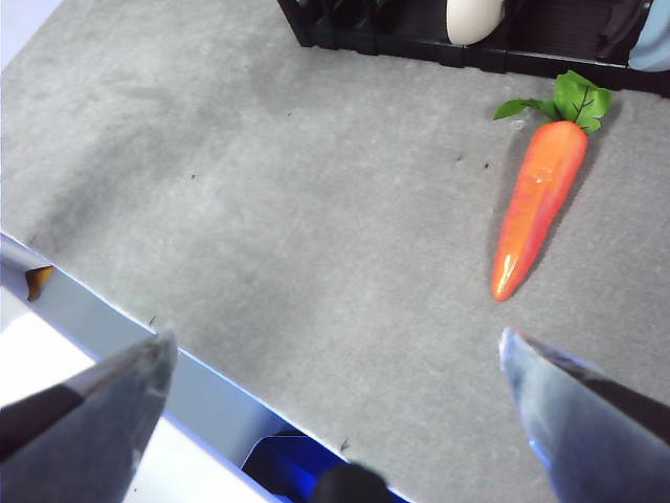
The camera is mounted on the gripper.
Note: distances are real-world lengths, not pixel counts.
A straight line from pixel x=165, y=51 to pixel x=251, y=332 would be 43.0 cm long.
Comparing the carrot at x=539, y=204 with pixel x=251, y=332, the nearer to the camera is the carrot at x=539, y=204.
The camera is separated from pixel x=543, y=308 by 33.4 cm.
